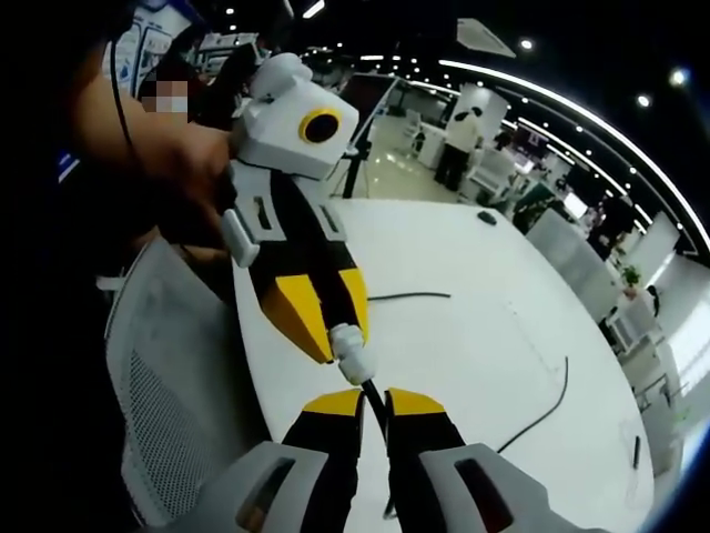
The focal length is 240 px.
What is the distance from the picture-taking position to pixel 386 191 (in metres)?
2.702

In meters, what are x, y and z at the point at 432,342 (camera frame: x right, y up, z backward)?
(0.119, -0.119, -0.398)

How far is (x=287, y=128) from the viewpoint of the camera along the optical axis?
12.3cm

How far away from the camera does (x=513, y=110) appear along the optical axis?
159.96 inches

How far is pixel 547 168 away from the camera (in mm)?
3736

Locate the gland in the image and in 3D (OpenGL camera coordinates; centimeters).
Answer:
(348, 347), at (-0.8, -3.6, -11.7)

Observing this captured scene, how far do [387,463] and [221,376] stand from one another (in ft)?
0.822

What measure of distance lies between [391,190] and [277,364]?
277.9cm

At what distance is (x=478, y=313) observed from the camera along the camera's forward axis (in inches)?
19.05

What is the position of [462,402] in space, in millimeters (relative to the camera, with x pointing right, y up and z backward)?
(160, -209, -325)

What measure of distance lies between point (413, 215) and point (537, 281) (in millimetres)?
524

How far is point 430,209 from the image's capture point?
2.603ft

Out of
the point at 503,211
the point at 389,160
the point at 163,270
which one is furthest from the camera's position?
the point at 389,160

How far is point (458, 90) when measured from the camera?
417.1 centimetres

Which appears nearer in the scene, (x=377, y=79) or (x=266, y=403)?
(x=266, y=403)

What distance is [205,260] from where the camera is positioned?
1.898 ft

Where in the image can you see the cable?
[375, 399]

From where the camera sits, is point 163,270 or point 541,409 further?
point 541,409

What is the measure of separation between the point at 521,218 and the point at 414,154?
2.689 meters
